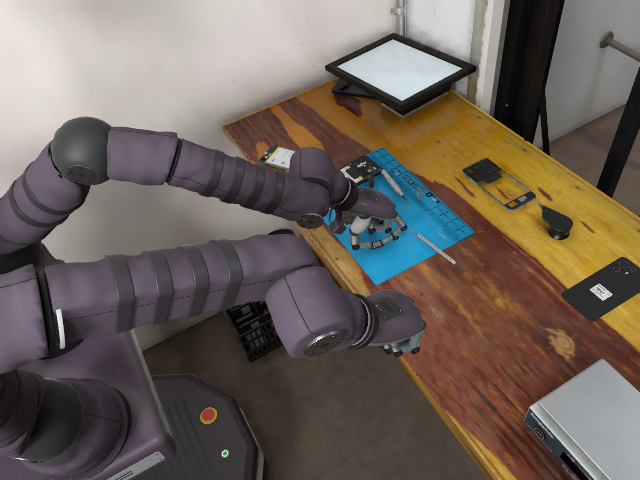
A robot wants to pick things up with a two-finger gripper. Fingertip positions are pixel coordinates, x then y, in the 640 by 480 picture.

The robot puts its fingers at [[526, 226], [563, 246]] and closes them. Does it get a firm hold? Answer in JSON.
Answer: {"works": false, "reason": "slips"}

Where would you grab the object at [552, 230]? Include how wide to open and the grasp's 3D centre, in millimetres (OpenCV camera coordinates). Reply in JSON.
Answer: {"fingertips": [[534, 219], [574, 233]], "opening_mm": 82, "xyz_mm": [482, -28, 1095]}

